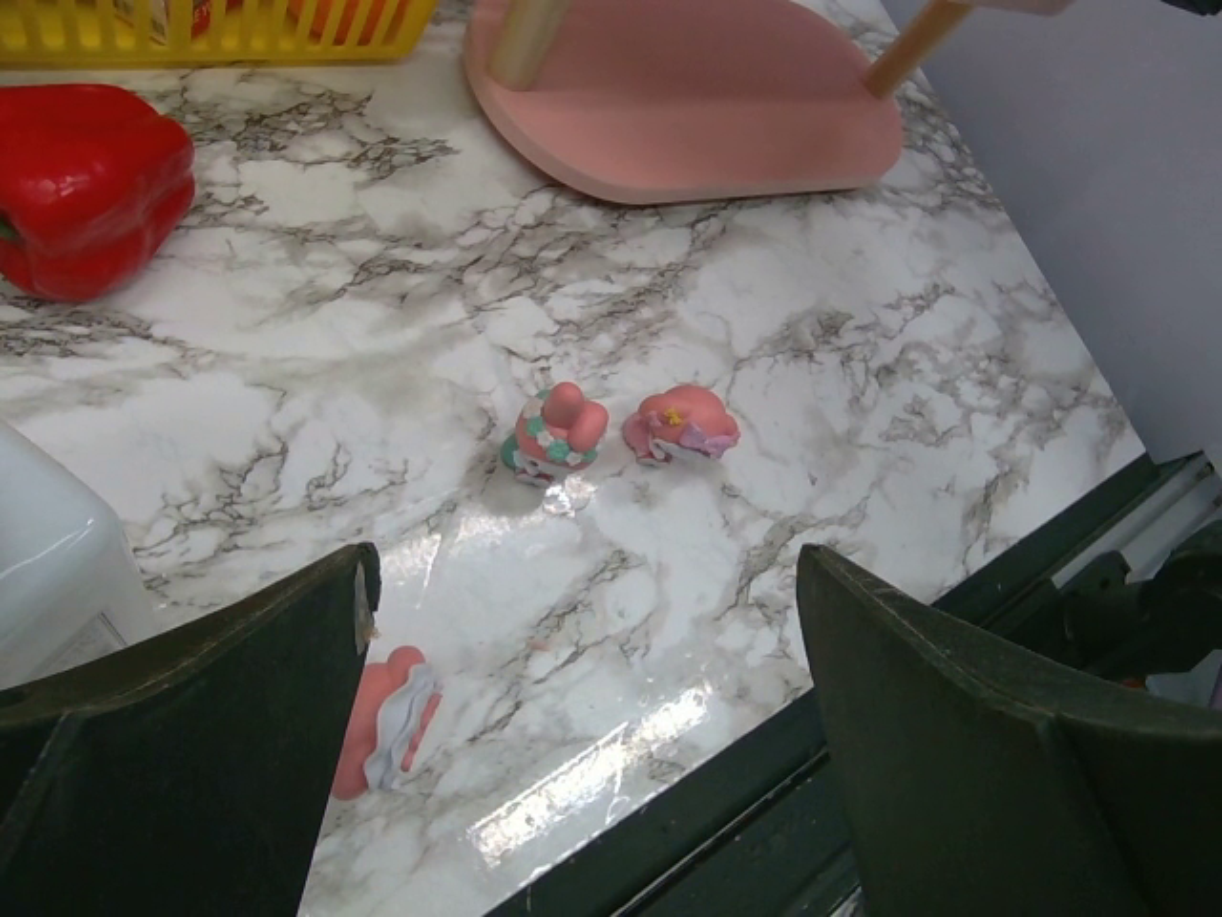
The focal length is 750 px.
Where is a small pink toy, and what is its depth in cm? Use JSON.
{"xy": [680, 421], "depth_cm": 38.8}
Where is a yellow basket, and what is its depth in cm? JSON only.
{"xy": [44, 33], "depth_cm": 33.5}
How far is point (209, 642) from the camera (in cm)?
9.4
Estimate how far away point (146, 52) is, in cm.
36.4
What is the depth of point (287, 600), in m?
0.11
